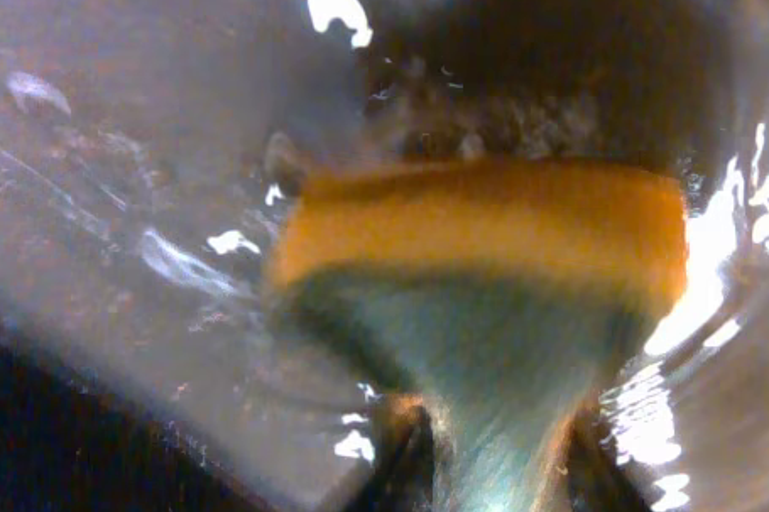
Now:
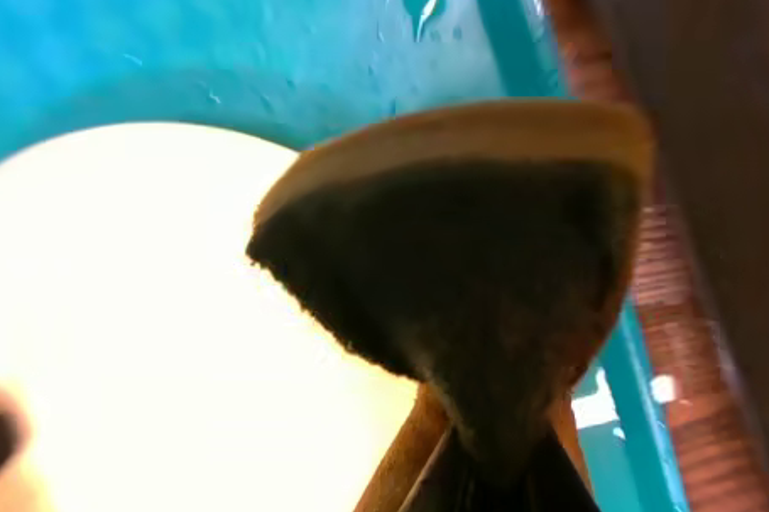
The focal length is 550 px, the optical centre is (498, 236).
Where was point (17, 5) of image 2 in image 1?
out of view
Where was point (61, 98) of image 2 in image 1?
out of view
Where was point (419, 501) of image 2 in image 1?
on the gripper
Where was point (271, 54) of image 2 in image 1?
out of view
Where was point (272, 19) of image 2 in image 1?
out of view
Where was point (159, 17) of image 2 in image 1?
out of view
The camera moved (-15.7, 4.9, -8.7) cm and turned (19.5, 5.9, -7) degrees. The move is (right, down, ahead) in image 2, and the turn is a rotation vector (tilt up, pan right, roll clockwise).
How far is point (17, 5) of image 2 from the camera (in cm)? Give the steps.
Match in image 1: out of view, so can't triangulate
Estimated depth ≈ 15.5 cm
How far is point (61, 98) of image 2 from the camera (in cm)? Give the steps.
Match in image 1: out of view, so can't triangulate
Estimated depth ≈ 16.2 cm
